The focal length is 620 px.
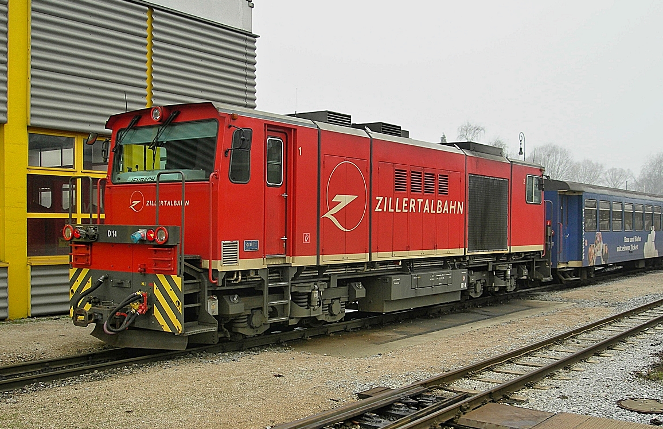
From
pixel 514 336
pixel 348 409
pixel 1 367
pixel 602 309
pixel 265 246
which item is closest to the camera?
pixel 348 409

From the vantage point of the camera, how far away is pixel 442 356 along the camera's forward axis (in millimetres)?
9085

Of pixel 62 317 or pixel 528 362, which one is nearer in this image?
pixel 528 362

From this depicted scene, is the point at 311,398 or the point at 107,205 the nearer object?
the point at 311,398

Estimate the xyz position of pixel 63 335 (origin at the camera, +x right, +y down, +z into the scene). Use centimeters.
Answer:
(-442, 198, 1028)

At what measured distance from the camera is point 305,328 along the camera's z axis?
34.4ft

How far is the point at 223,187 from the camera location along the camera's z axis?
837 centimetres

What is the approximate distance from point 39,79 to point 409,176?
24.5ft

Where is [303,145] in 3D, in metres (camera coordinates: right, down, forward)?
(-0.42, -1.05, 9.52)

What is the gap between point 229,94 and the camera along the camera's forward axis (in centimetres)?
1584

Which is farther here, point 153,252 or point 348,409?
point 153,252

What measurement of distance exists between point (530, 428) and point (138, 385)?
13.9 feet

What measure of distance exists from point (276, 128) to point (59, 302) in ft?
20.9

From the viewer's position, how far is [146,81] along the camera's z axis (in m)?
14.0

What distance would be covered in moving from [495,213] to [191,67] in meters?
7.92

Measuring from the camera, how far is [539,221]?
16.3 meters

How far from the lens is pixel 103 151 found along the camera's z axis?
9.72m

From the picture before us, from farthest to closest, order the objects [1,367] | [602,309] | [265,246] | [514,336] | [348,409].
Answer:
[602,309]
[514,336]
[265,246]
[1,367]
[348,409]

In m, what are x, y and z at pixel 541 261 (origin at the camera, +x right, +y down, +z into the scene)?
(5.71, 1.26, 17.00)

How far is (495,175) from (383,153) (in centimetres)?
441

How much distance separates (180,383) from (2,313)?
6147mm

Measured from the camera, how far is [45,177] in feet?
40.5

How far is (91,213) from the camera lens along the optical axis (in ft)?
29.5
